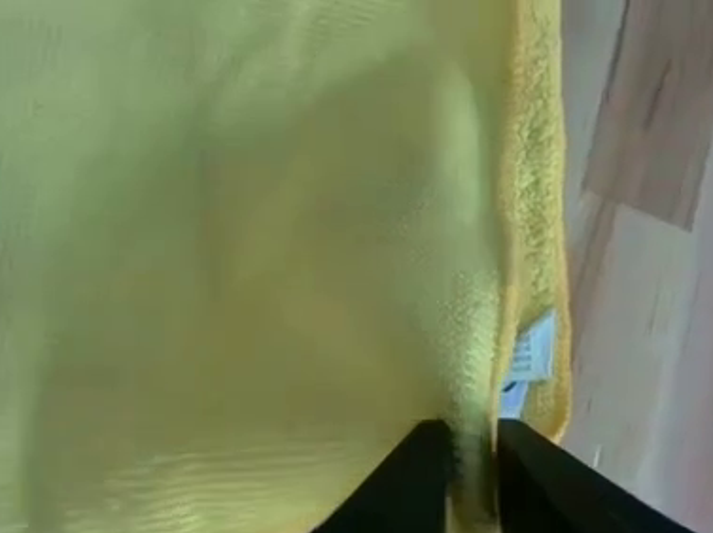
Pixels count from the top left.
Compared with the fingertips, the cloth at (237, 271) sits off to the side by 5 centimetres to the left.
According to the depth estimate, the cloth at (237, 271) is 14 centimetres from the camera.
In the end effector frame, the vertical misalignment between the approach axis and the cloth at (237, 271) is 2 centimetres up.
